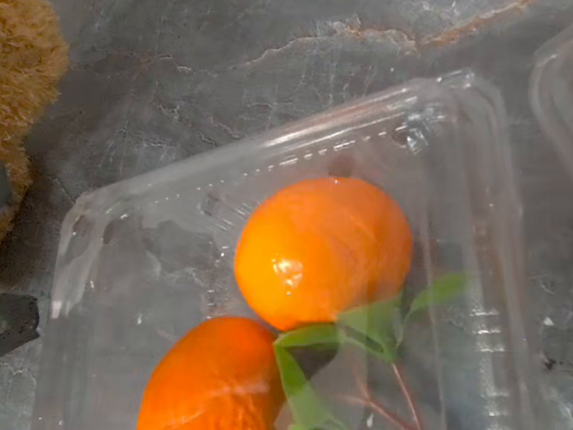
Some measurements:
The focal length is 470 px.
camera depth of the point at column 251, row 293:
16.0 cm
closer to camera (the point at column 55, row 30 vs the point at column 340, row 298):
The point at column 340, row 298
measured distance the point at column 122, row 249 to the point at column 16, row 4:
12.5 cm
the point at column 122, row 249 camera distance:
28.4 cm
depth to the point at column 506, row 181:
16.7 cm
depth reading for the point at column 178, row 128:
28.6 cm
